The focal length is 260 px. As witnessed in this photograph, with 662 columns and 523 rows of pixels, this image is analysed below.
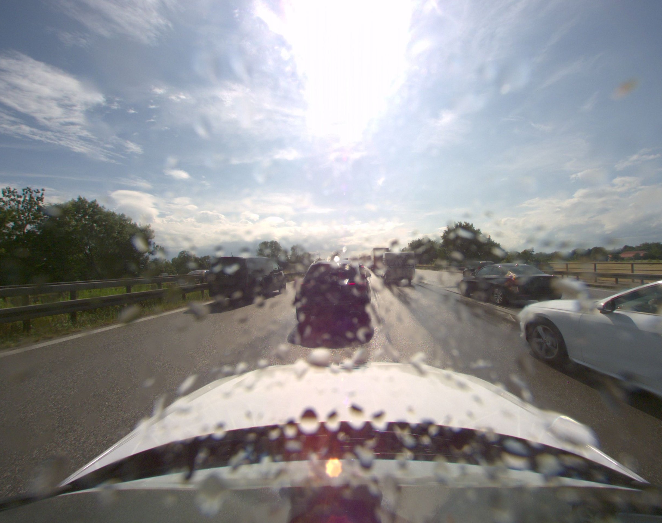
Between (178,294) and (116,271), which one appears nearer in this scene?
(178,294)

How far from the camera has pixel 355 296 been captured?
593 cm

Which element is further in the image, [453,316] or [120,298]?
[120,298]

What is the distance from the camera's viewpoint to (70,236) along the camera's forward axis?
92.0ft

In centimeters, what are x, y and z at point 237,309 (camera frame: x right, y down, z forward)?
(-323, 166, 938)

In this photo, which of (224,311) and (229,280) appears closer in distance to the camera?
(224,311)

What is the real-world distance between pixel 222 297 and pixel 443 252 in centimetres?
5832

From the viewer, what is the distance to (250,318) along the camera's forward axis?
7.68 metres

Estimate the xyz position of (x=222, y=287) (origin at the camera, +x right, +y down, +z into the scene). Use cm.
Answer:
(-408, 98, 1027)

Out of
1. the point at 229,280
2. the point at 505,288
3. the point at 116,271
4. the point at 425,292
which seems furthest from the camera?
the point at 116,271

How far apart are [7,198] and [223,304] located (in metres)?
33.9

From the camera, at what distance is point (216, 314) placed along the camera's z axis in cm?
854

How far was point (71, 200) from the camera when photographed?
30881 millimetres

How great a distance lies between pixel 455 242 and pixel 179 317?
47886 millimetres

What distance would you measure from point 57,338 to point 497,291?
1237 cm

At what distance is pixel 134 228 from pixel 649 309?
42717 millimetres

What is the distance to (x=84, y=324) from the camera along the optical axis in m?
7.40

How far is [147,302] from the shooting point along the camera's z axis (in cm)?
1016

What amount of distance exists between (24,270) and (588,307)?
3812 cm

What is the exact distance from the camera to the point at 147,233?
40.0 metres

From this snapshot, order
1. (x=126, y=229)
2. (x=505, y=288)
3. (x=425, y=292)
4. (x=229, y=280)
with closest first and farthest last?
1. (x=505, y=288)
2. (x=229, y=280)
3. (x=425, y=292)
4. (x=126, y=229)

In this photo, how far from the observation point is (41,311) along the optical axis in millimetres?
6568

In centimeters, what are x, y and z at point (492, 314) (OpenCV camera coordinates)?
(460, 149, 725)
